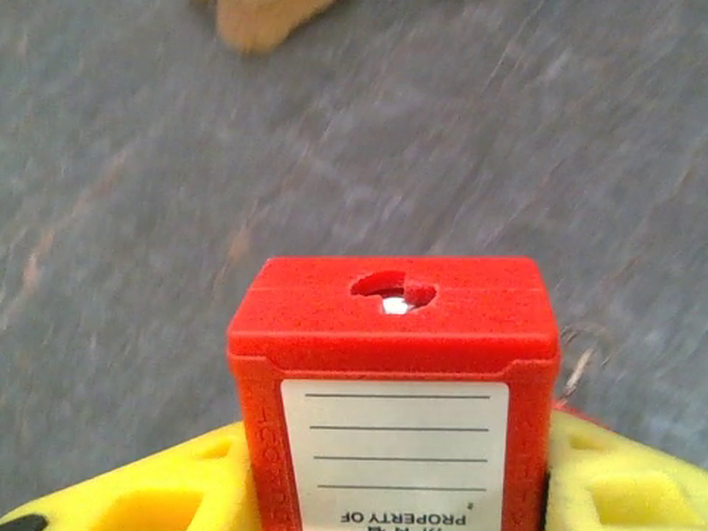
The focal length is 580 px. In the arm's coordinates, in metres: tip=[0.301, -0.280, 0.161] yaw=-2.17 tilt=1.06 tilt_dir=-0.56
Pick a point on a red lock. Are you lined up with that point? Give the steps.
Red lock: pixel (396, 378)
Spot straight below the gripper: (407, 447)
Offset right in the picture ~ 0.002 m
Offset up in the picture ~ 0.000 m
Picture right, in the arm's axes = (cos(yaw), sin(yaw)) = (cos(-2.17), sin(-2.17)) = (-0.564, -0.826)
Picture up, in the arm's axes = (-sin(yaw), cos(yaw)) = (0.826, -0.564)
Move = offset right * picture right + offset up * picture up = 0.002 * (-0.564, -0.826) + 0.000 * (0.826, -0.564) = (-0.001, -0.002) m
Goal = tip + move = (0.301, -0.280) + (-0.001, -0.002) = (0.300, -0.282) m
Length of the move = sqrt((-0.001)**2 + (-0.002)**2) = 0.002 m
Lined up (within 0.02 m)? 0.002 < 0.02, so yes
